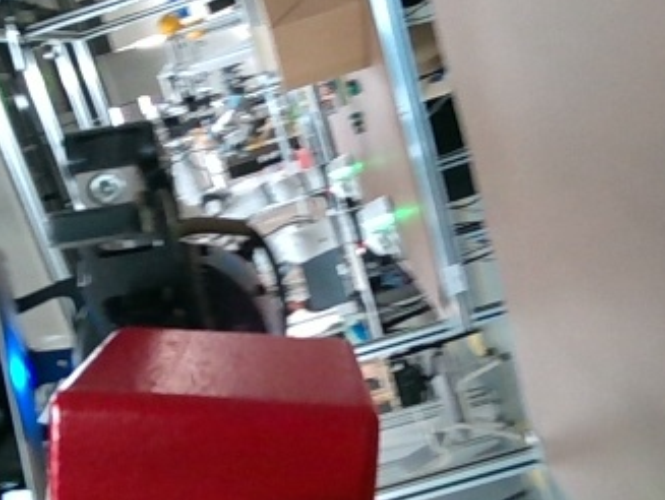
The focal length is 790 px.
Which of the spot at (611,490) and the spot at (131,253) is at the front, depth-wise?

spot at (131,253)

camera to the spot at (68,232) distance pls
Report lengths in cm. Leave out the unit.

28.0

which is nearer, the spot at (529,64) or the spot at (202,474)

spot at (202,474)

Say the depth of the spot at (474,49). Report lengths in cm. Leave out the unit.

119.0

In this picture, how far from the camera is the spot at (596,452)? Report lengths in cm. Leave out the unit.

115.6

